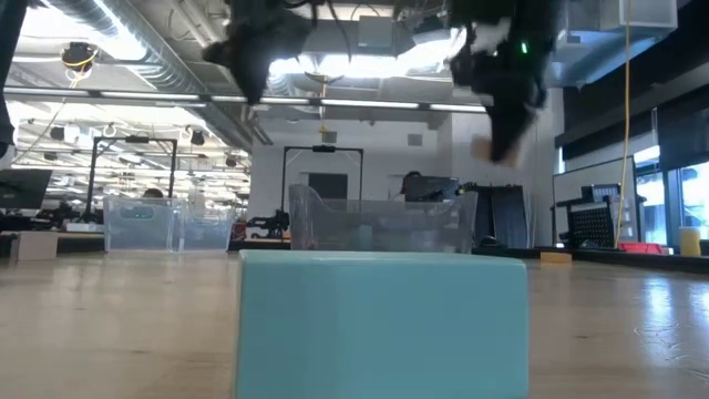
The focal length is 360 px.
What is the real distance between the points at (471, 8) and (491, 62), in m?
0.065
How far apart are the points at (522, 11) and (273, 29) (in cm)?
29.8
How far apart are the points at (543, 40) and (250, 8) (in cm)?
35.9
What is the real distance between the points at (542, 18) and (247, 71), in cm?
35.7
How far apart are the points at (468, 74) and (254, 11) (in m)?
0.287
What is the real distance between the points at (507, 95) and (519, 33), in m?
0.099
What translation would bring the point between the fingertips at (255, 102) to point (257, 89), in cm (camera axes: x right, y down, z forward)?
0.6, -1.5, -1.3
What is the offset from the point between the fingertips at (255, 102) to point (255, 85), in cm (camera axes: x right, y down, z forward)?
0.4, -1.8, -1.6
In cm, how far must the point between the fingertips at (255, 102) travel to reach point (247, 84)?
2.7
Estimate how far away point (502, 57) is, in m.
0.430
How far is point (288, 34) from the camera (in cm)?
51.7
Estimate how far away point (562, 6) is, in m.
0.396
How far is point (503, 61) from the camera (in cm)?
43.0
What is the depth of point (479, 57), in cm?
43.0
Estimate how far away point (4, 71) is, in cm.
40.9
